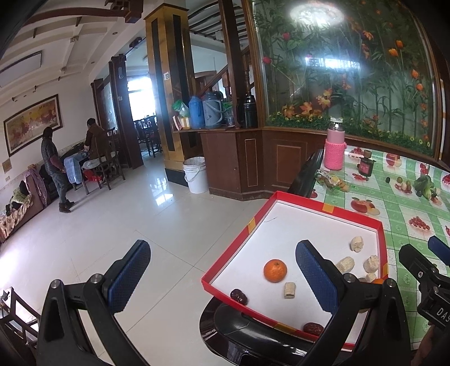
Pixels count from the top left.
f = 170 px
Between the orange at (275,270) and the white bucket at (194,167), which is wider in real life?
The white bucket

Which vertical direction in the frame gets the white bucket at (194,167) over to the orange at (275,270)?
Down

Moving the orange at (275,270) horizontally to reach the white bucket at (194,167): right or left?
Left

